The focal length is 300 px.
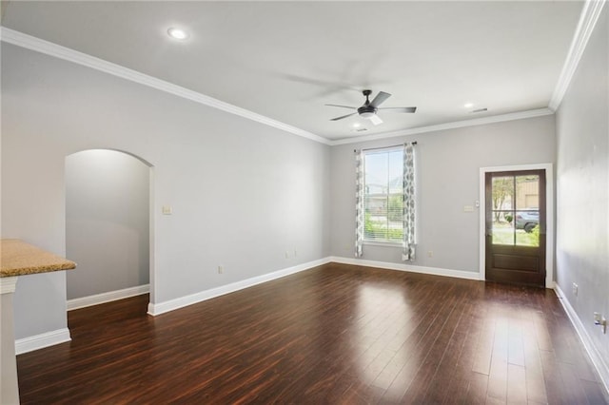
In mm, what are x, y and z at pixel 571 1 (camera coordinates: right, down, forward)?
(2173, -1638, 2426)

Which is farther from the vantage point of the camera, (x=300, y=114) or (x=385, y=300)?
(x=300, y=114)

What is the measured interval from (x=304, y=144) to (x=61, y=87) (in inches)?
173

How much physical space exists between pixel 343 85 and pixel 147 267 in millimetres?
4298

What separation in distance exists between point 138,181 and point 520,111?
6.72m

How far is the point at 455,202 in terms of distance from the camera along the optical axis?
5.94 metres

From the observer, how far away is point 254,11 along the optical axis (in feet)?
8.29

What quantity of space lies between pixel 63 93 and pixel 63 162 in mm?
732

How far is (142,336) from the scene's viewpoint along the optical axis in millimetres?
3262

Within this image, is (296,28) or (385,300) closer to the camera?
(296,28)

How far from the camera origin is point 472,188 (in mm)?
5762

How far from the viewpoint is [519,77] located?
3.86m

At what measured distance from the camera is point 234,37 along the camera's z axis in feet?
9.55

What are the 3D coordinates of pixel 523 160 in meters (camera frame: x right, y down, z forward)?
(3.92, -0.76, 5.32)

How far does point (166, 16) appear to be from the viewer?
2.60 metres

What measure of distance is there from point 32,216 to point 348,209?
5.76m

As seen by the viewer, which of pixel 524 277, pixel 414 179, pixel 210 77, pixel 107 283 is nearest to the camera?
pixel 210 77

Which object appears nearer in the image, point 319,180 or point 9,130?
point 9,130

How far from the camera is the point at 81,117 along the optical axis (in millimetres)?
3305

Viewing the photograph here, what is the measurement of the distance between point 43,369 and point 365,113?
445cm

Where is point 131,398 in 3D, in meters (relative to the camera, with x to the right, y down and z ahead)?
(-1.27, 1.44, 2.19)

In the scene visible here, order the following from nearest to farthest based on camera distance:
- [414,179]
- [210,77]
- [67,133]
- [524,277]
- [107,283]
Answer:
[67,133] < [210,77] < [107,283] < [524,277] < [414,179]

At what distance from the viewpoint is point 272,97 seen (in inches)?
179
